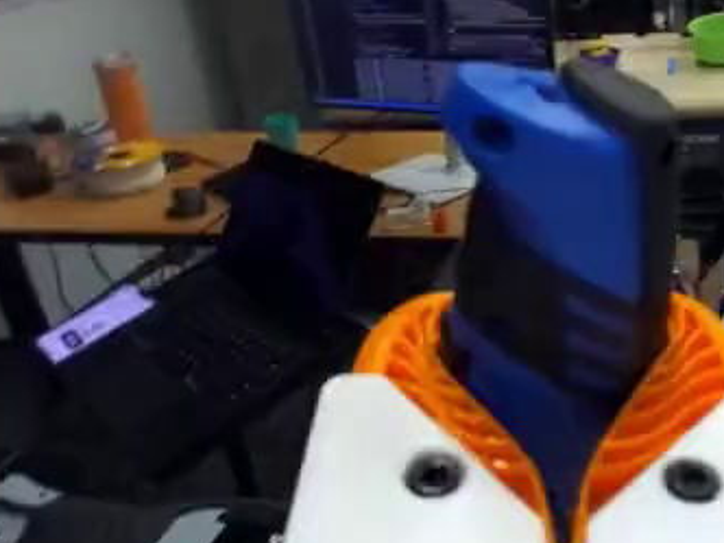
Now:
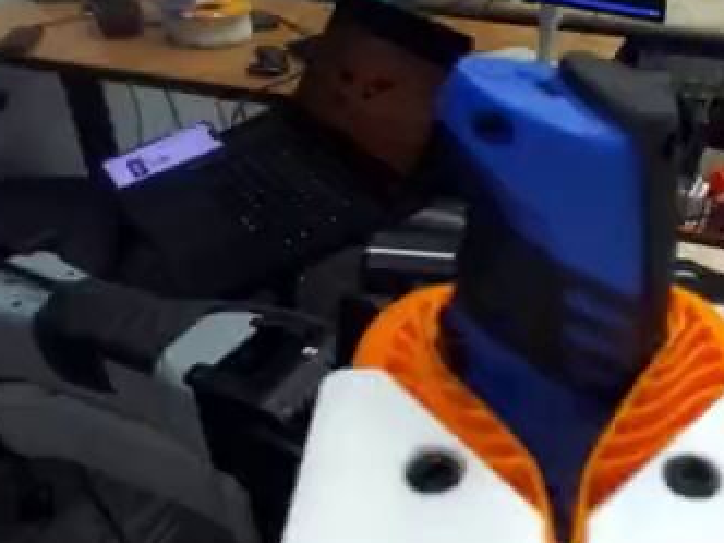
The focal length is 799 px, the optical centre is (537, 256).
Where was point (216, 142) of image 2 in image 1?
[148, 302]
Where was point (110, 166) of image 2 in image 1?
[44, 342]
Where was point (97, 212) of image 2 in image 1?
[25, 374]
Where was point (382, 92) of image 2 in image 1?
[303, 239]
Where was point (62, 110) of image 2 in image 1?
out of view
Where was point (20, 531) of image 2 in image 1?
out of view
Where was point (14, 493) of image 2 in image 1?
out of view
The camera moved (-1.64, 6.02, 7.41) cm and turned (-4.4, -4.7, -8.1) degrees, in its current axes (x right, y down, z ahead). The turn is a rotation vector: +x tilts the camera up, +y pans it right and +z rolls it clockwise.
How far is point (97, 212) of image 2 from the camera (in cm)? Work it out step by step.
Match in image 1: (25, 374)
Lens distortion: small
With the camera's turn undone = (25, 374) rotated by (4.4, 4.7, 8.1) degrees = (109, 243)
Parallax in y = 243 - 212 = 31 px
Pixels from centre = 243 - 256 = -13 px
Depth = (focal length * move down - pixels from centre * move ahead) / parallax = (799 * 6.02 - (-13) * 7.41) / 31 = (4809.98 - (-96.33)) / 31 = 4906.31 / 31 = 158.3 cm
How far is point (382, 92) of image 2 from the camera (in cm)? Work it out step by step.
Match in image 1: (303, 239)
Lens distortion: small
With the camera's turn undone = (303, 239) rotated by (4.4, 4.7, 8.1) degrees = (380, 151)
Parallax in y = 151 - 92 = 59 px
Pixels from centre = 151 - 256 = -105 px
Depth = (focal length * move down - pixels from centre * move ahead) / parallax = (799 * 6.02 - (-105) * 7.41) / 59 = (4809.98 - (-778.05)) / 59 = 5588.03 / 59 = 94.7 cm
